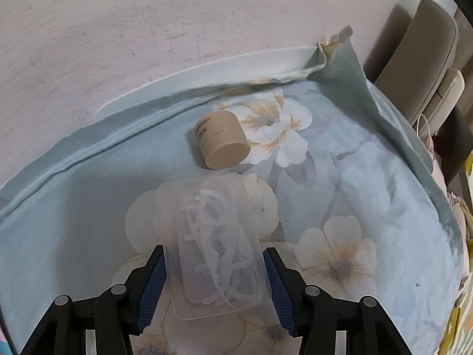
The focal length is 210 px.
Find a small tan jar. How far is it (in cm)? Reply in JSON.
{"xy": [222, 142], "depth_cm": 14.0}
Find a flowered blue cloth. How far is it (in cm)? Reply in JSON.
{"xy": [383, 209], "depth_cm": 14.4}
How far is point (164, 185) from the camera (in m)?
0.141
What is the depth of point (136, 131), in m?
0.167
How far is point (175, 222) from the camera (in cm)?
12.5
